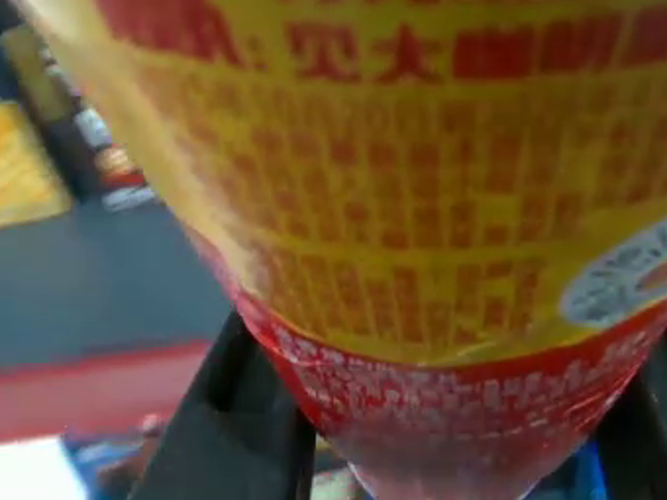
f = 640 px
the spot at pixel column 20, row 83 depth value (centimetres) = 37.0
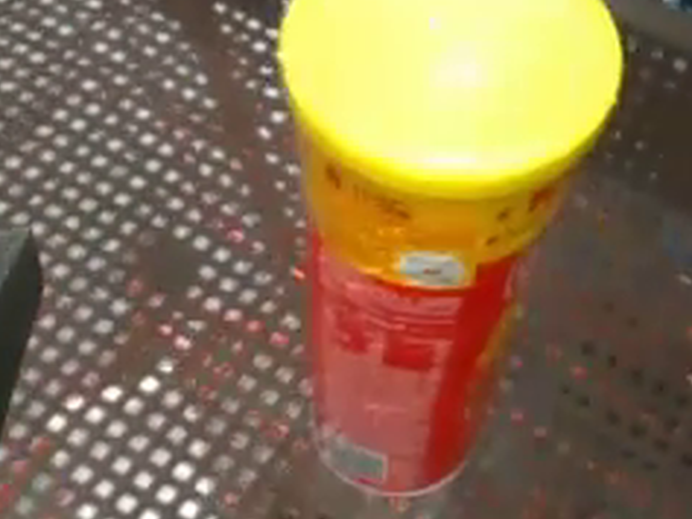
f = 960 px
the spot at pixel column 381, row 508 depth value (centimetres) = 36.5
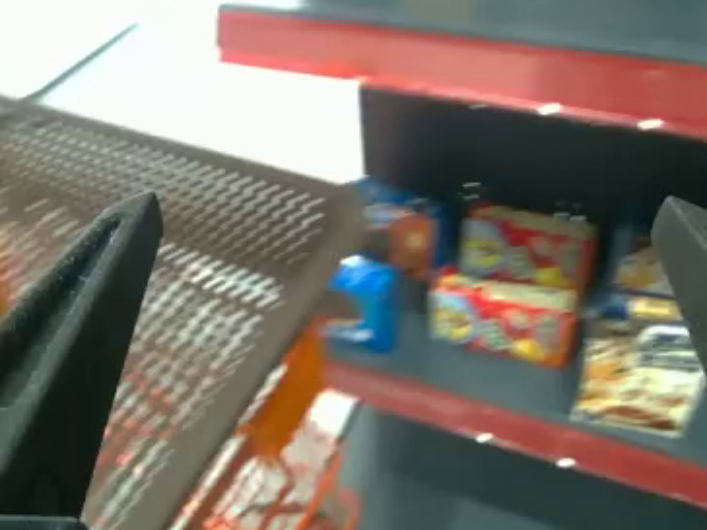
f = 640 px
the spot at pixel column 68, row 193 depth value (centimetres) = 44.1
